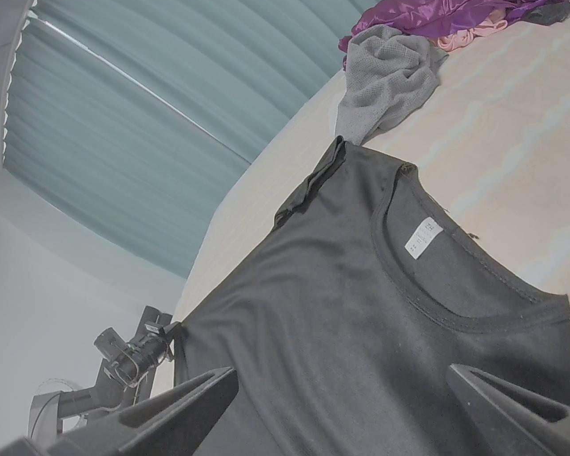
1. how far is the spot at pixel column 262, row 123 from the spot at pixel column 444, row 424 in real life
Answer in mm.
It's about 1725 mm.
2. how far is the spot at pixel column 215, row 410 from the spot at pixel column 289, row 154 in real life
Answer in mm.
It's about 674 mm.
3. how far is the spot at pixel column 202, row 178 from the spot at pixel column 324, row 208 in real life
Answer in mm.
It's about 1794 mm.
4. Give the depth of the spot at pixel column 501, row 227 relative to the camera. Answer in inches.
It's 4 in away.
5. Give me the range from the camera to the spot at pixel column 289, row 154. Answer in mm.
Depth: 682 mm.
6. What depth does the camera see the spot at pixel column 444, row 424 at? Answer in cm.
7 cm, roughly.
